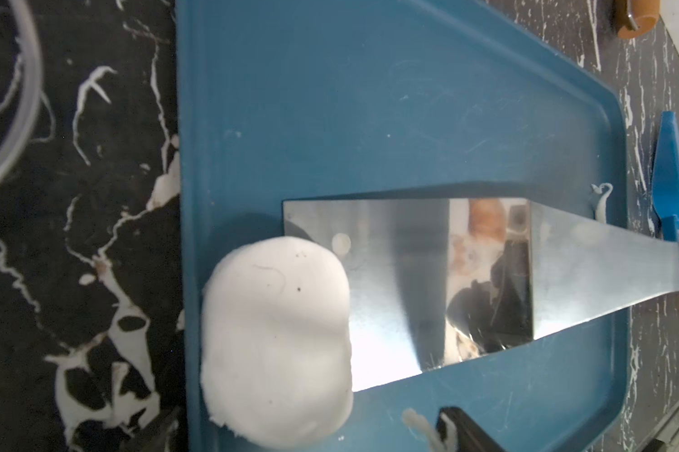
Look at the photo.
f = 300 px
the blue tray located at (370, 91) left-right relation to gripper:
Right
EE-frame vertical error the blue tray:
9 cm up
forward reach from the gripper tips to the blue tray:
8 cm
